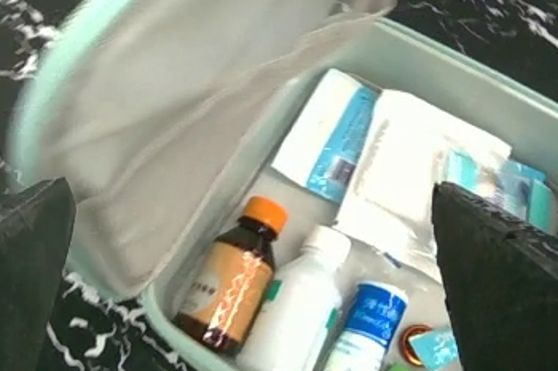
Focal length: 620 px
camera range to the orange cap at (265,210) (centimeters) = 40.7
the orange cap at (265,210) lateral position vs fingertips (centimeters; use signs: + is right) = 0.7
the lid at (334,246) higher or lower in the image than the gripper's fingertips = lower
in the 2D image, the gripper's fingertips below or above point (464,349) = above
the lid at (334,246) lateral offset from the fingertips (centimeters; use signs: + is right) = 5.1
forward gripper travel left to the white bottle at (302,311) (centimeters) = 7.1
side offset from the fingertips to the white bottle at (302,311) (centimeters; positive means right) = 2.9
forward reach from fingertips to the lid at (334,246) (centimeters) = 11.4
